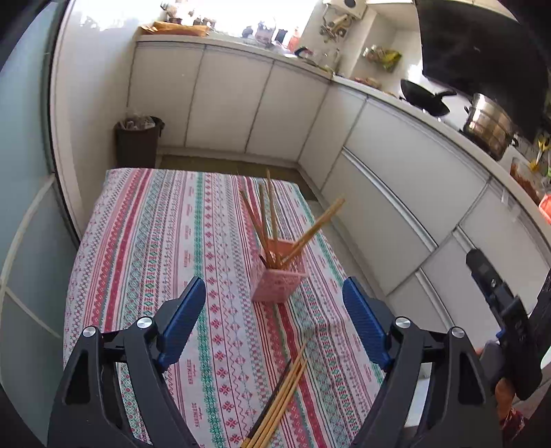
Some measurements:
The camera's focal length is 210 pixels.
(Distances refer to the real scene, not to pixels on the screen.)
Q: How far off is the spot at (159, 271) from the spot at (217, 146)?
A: about 1.102 m
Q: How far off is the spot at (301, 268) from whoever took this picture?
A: about 0.351 m
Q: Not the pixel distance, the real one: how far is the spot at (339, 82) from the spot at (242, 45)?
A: about 0.610 m
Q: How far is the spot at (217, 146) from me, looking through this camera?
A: about 1.264 m
